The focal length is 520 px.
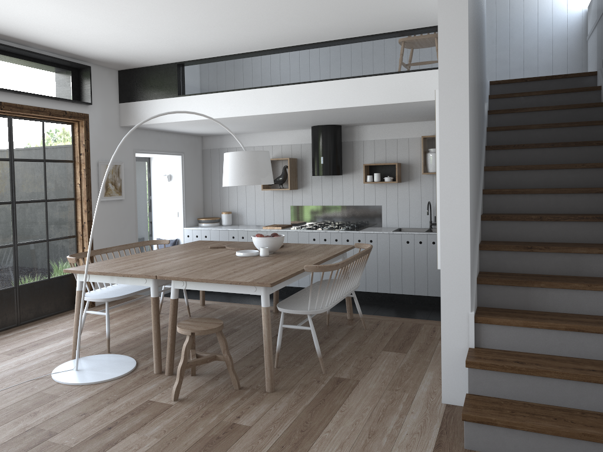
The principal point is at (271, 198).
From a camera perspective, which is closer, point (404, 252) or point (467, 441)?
point (467, 441)

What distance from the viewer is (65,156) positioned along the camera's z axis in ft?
19.4

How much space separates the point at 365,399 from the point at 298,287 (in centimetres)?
368

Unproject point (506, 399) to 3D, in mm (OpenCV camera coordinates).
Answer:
(1308, 1116, 2885)

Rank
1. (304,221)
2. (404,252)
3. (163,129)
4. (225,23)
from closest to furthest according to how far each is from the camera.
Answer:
1. (225,23)
2. (404,252)
3. (163,129)
4. (304,221)

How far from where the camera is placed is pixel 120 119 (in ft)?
21.3

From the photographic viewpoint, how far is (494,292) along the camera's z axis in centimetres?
340

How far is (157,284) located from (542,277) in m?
2.70

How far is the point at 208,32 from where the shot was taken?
493 centimetres

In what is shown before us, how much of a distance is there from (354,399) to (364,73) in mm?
3212

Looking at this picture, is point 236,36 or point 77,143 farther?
point 77,143

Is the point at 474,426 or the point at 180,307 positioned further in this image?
the point at 180,307

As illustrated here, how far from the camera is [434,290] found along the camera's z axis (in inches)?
247

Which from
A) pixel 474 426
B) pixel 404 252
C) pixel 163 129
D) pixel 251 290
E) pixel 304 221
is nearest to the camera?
pixel 474 426

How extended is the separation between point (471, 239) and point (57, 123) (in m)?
4.56

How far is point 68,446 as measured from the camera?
2.86 metres

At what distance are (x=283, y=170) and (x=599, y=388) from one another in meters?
5.21

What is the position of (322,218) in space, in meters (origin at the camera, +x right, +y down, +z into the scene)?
(0.73, 0.29, 7.44)

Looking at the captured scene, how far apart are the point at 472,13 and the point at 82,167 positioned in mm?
4419

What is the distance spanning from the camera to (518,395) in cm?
286

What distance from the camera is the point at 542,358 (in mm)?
2983

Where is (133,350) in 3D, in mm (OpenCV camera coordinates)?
(-1178, 1310, 4471)

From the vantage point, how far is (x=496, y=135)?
16.0ft
